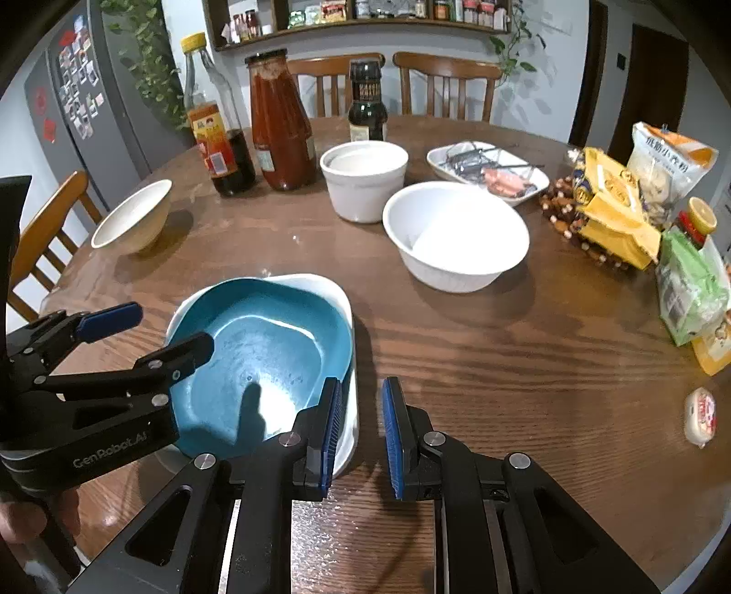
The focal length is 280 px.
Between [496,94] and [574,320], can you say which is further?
[496,94]

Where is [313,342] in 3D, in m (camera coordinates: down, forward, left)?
(0.020, 0.185, 0.033)

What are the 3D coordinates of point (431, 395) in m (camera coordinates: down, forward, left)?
(0.053, 0.174, -0.044)

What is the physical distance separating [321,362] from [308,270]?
9.8cm

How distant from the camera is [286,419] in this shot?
0.521ft

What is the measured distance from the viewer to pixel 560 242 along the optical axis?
253mm

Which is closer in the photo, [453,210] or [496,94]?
[453,210]

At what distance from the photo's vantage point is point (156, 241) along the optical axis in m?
0.298

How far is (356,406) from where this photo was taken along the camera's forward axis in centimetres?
14.7

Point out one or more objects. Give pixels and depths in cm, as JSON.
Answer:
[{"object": "white dish", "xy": [341, 297], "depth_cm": 18.7}, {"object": "wide white bowl", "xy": [457, 233], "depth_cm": 24.6}, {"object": "cream bowl", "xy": [133, 215], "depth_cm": 30.2}, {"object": "white ramekin", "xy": [363, 178], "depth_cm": 22.3}, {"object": "blue plate", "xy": [270, 347], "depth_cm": 18.6}]

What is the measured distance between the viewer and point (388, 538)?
12.3 cm

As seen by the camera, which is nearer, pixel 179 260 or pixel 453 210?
pixel 453 210

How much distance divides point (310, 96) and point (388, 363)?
1314 millimetres

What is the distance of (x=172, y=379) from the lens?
105 mm

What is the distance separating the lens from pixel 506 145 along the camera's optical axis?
0.412 metres

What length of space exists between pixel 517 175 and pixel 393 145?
0.625ft

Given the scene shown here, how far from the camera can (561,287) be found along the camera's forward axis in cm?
21.8

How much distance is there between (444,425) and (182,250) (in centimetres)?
32.8
